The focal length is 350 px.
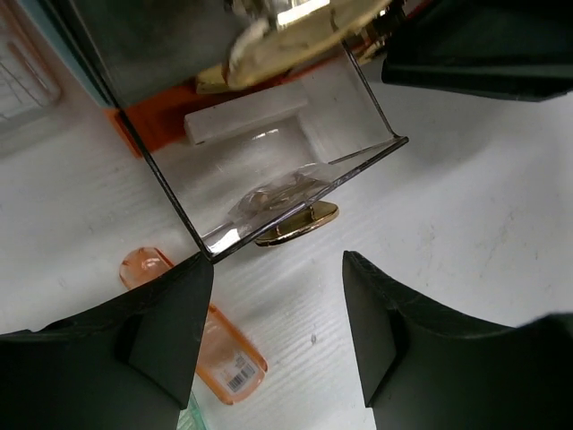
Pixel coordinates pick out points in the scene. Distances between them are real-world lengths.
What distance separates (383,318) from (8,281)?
15.5 centimetres

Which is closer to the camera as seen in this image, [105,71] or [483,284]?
[105,71]

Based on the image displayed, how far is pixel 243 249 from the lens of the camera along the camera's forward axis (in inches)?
6.93

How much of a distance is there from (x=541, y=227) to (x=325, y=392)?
18.2 cm

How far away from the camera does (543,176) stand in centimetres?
23.7

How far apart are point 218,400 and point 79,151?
0.441 ft

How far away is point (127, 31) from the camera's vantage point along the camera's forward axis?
0.061m

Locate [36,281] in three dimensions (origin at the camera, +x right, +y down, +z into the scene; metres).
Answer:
(-0.109, 0.027, 0.150)

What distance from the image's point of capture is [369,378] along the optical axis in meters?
0.099

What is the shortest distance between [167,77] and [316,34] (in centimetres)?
3.7

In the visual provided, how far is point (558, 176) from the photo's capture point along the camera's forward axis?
242 mm

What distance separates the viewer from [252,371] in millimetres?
163

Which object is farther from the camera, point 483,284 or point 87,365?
point 483,284

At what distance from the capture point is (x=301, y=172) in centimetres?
17.9

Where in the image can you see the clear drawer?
[269, 161]

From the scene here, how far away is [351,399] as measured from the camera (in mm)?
192

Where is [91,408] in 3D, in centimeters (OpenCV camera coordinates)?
(-3.6, 3.4, 6.3)

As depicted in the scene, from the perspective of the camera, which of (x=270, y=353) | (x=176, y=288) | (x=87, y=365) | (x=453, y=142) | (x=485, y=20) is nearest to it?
(x=87, y=365)
